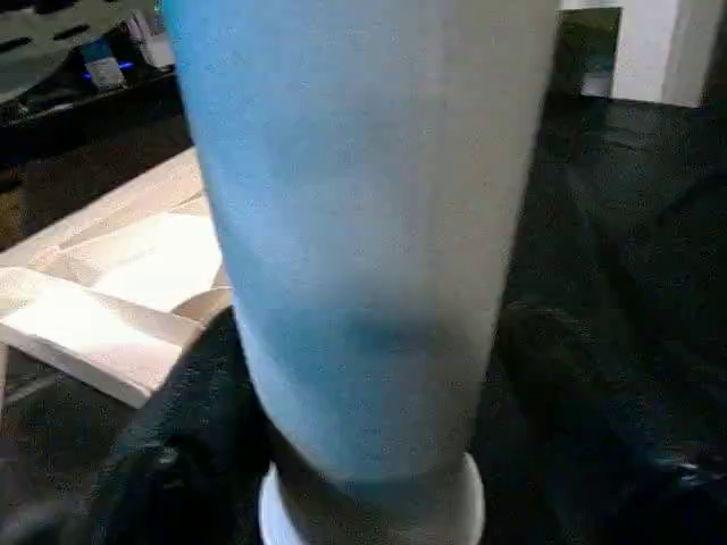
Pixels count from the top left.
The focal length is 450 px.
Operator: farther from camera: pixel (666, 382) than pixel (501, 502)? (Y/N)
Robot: Y
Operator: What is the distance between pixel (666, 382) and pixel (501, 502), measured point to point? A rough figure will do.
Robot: I'd say 12 centimetres.
